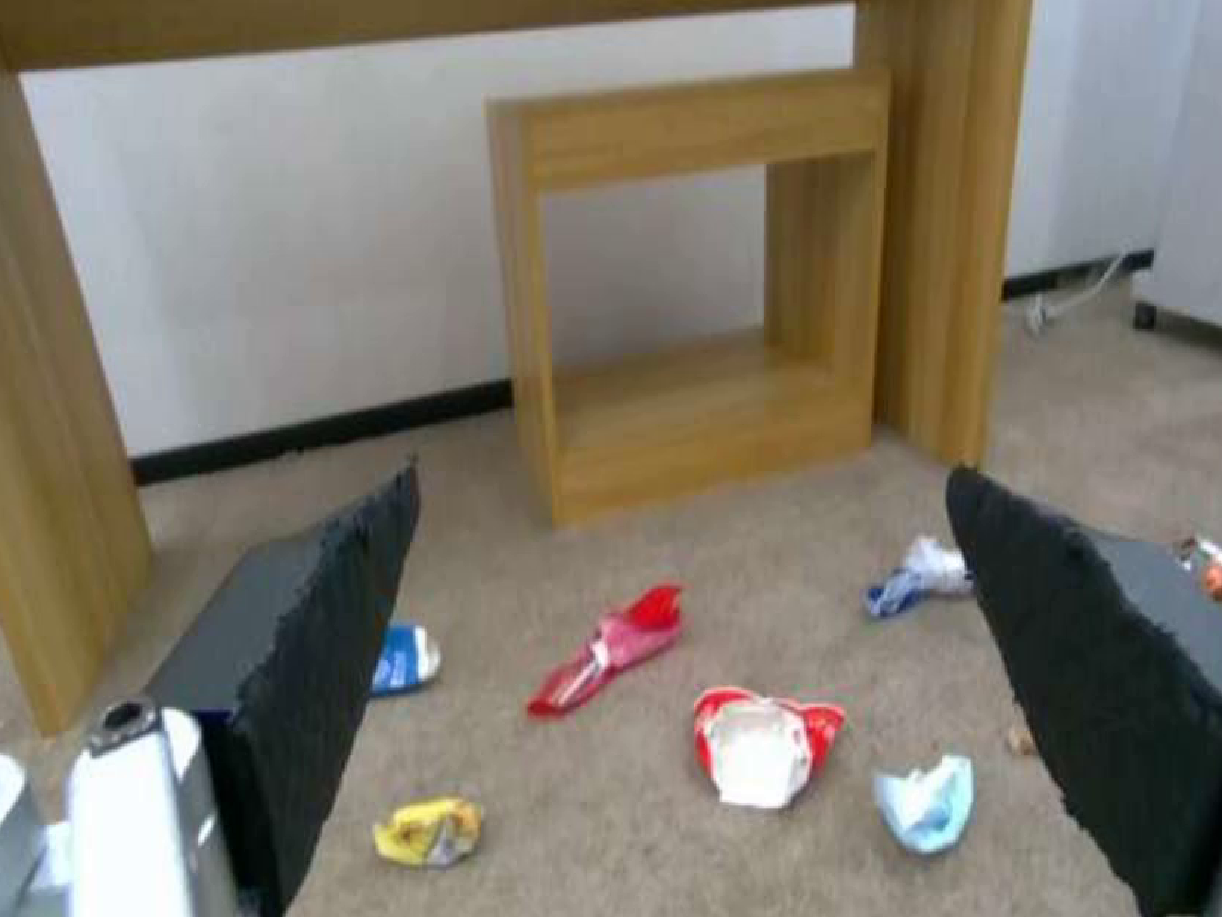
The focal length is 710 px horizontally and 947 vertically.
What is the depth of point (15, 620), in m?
0.80
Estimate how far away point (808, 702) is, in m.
0.80
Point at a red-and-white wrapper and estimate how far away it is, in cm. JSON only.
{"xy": [763, 747], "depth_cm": 69.3}
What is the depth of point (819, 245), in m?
1.29
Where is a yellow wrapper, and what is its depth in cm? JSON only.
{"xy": [433, 833], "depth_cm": 66.9}
